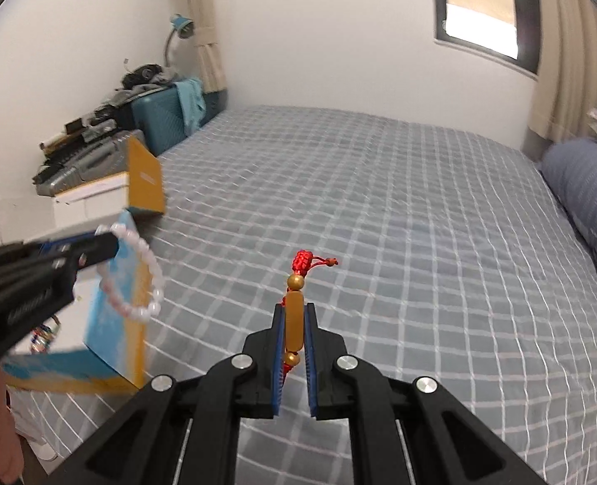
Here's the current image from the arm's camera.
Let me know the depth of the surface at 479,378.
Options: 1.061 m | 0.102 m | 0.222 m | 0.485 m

0.222 m

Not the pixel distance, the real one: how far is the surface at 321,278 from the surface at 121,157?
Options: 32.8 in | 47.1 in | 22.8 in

32.8 in

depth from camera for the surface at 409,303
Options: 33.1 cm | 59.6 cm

33.1 cm

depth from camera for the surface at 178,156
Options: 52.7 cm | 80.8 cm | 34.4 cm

80.8 cm

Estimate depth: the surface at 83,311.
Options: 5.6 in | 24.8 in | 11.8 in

11.8 in

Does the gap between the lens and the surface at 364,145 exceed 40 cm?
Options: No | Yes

Yes

